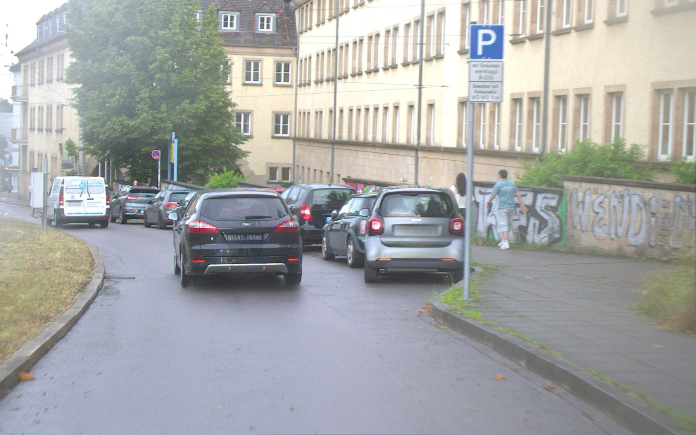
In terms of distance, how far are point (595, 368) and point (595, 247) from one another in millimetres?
16522

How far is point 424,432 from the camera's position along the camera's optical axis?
7.68 m

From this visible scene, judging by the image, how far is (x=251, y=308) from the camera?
602 inches

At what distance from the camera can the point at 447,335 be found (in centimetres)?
1247

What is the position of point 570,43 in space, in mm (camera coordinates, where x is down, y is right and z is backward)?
(-5218, 6971, -38536)

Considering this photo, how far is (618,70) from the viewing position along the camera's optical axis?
3474 centimetres

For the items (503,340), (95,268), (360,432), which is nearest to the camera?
(360,432)

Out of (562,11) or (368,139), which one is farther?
(368,139)

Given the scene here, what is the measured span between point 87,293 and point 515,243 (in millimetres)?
13225

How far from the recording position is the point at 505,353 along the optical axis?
10982 mm

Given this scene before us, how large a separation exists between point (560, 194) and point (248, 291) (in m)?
11.1

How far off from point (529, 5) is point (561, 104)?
17.0ft

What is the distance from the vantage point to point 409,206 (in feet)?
63.3

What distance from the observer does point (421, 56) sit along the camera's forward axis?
189ft

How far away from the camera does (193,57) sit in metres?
68.7

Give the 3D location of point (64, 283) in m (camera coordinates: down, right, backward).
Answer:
(0.96, -3.87, -17.10)

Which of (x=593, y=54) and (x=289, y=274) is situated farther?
(x=593, y=54)

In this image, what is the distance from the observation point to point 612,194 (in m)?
24.8

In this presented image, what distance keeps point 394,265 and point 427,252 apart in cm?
55

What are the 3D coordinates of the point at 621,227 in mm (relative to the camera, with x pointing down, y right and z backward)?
(275, 5434, -24501)

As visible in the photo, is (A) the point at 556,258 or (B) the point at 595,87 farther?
(B) the point at 595,87

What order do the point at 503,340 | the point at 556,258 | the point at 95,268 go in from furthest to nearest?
the point at 556,258, the point at 95,268, the point at 503,340

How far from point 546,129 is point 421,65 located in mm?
17433
